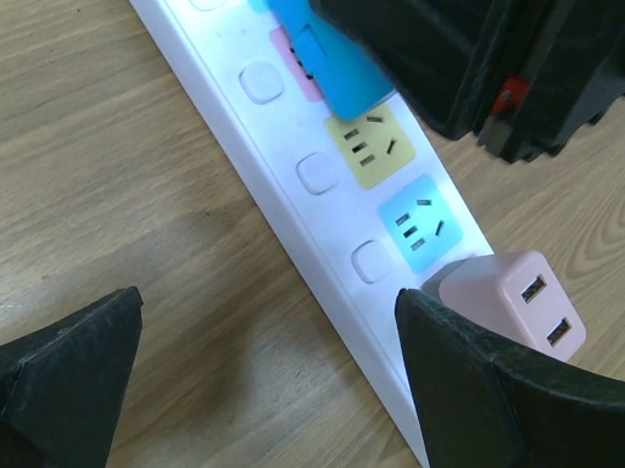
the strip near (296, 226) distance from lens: 0.186 metres
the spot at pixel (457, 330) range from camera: 0.105 metres
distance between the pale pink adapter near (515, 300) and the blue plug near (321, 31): 0.116 metres
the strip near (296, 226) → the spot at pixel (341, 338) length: 0.056 metres
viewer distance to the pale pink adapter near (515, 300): 0.163 metres
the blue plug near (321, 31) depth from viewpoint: 0.172 metres
